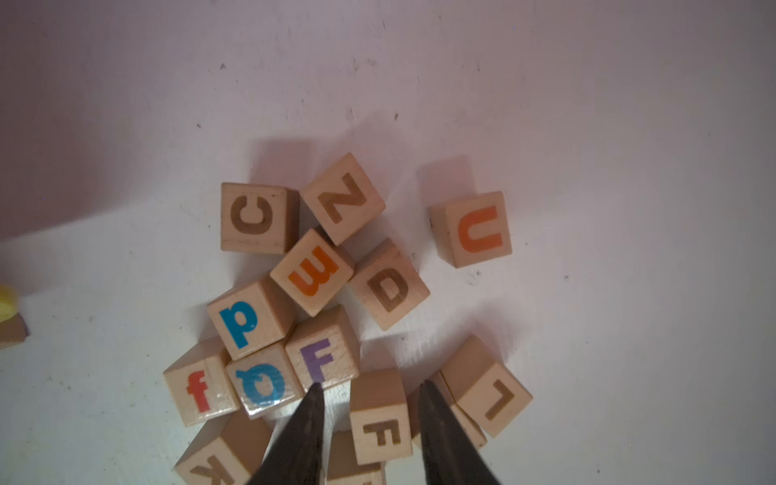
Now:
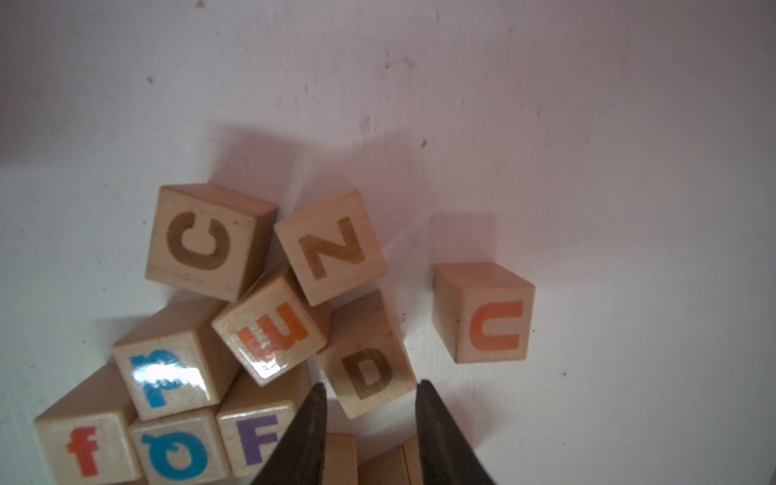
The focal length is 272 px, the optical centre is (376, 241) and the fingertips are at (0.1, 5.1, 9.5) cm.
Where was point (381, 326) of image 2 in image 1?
[391, 250]
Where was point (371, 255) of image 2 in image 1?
[370, 196]
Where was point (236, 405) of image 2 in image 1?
[298, 337]
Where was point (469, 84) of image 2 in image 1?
[418, 64]
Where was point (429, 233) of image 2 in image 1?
[417, 182]
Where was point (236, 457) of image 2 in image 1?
[304, 379]
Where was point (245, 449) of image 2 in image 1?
[310, 371]
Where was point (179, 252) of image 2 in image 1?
[240, 225]
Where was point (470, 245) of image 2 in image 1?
[453, 184]
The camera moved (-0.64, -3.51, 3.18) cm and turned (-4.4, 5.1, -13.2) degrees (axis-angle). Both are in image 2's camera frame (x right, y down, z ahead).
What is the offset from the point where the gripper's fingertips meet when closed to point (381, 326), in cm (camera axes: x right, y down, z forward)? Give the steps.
In image 1: (391, 250)
Lens distortion: small
With the camera's turn undone = (391, 250) rotated by (4.4, -5.1, 13.2) degrees = (367, 230)
Parallax in y = 230 - 326 = -96 px
Pixels from centre = 230 - 241 = -11 px
Depth = (focal length · move down - pixels from centre · move ahead) / parallax = (272 · (-3.51) - (-11) · 3.18) / (-96) = (-954.72 - (-34.98)) / (-96) = -919.74 / (-96) = 9.6 cm
Right of the camera ≈ 0.2 cm
Down from the camera ≈ 2.8 cm
From the fingertips = (right, down, depth) - fingertips = (0.2, 2.8, 9.6) - (0.1, 5.1, 9.5) = (0.1, -2.3, 0.1) cm
Between the fingers? no
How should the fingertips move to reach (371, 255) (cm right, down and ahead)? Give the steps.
In image 1: (370, 196)
Lens distortion: small
With the camera's turn undone = (370, 196) rotated by (4.4, -5.1, 13.2) degrees = (359, 171)
Parallax in y = 171 - 255 = -84 px
Pixels from centre = 171 - 241 = -70 px
Depth = (focal length · move down - pixels from centre · move ahead) / parallax = (272 · (-3.51) - (-70) · 3.18) / (-84) = (-954.72 - (-222.6)) / (-84) = -732.12 / (-84) = 8.7 cm
Right of the camera = (x - centre x) · depth / focal length = (371 - 376) · 8.7 / 272 = -0.2 cm
Down from the camera = (y - centre y) · depth / focal length = (255 - 241) · 8.7 / 272 = 0.4 cm
From the fingertips = (right, down, depth) - fingertips = (-0.2, 0.4, 8.7) - (0.1, 5.1, 9.5) = (-0.3, -4.7, -0.8) cm
Between the fingers? no
